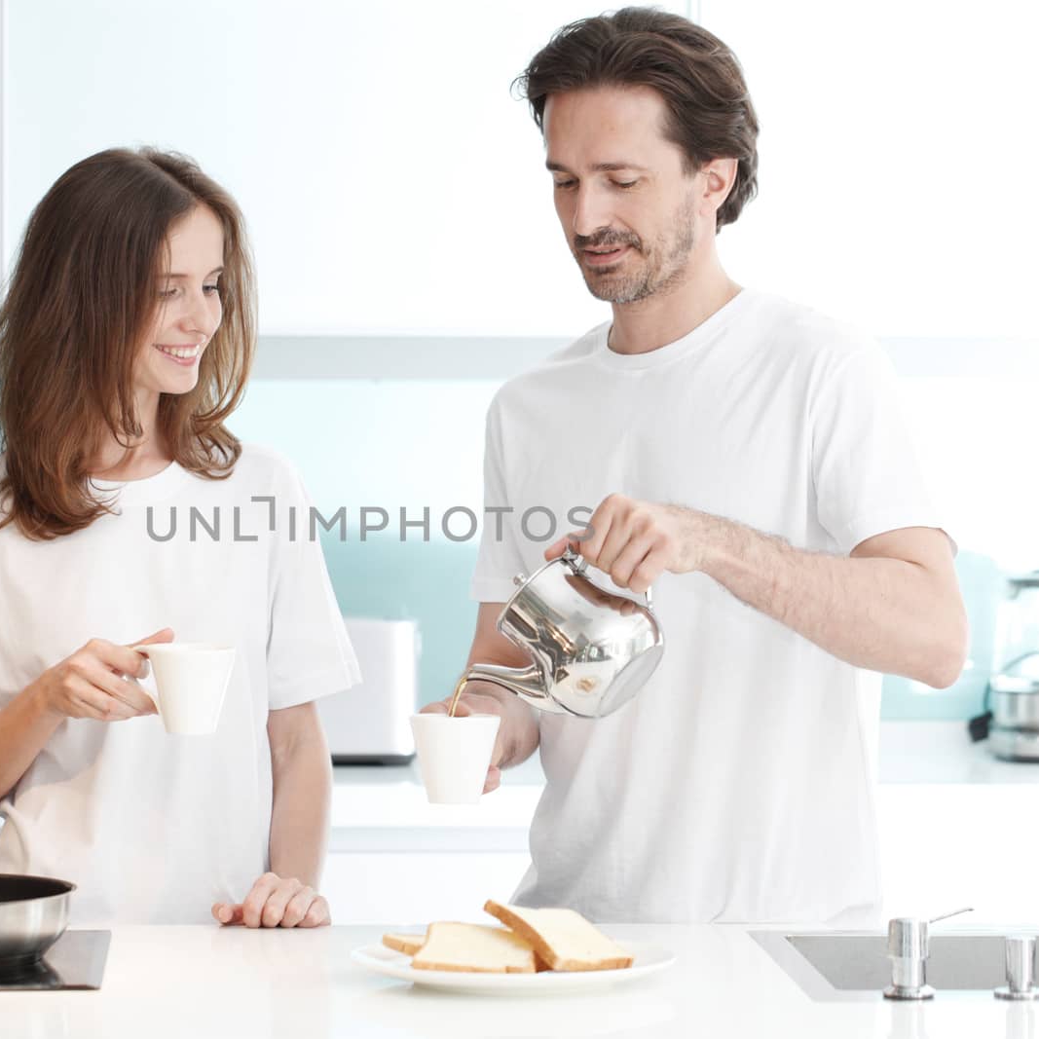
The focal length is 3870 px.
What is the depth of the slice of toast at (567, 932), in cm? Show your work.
Edge pixels: (485, 903), (632, 963)
Real span ≈ 13.6 cm
Apparent span = √((632 − 485)² + (963 − 903)²) = 159 px
Depth = focal length × real span ÷ apparent span = 3870 × 13.6 ÷ 159 = 331.0 cm
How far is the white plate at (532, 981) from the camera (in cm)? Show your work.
Edge pixels: (355, 961), (669, 967)
Real span ≈ 26.7 cm
Apparent span = √((669 − 355)² + (967 − 961)²) = 314 px
Depth = focal length × real span ÷ apparent span = 3870 × 26.7 ÷ 314 = 329.1 cm
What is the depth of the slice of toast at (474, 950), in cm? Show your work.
Edge pixels: (411, 959), (537, 963)
Real span ≈ 10.8 cm
Apparent span = √((537 − 411)² + (963 − 959)²) = 126 px
Depth = focal length × real span ÷ apparent span = 3870 × 10.8 ÷ 126 = 331.7 cm
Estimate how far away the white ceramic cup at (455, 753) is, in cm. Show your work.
Edge pixels: (443, 713), (443, 805)
Real span ≈ 8.1 cm
Apparent span = 805 − 713 = 92 px
Depth = focal length × real span ÷ apparent span = 3870 × 8.1 ÷ 92 = 340.7 cm
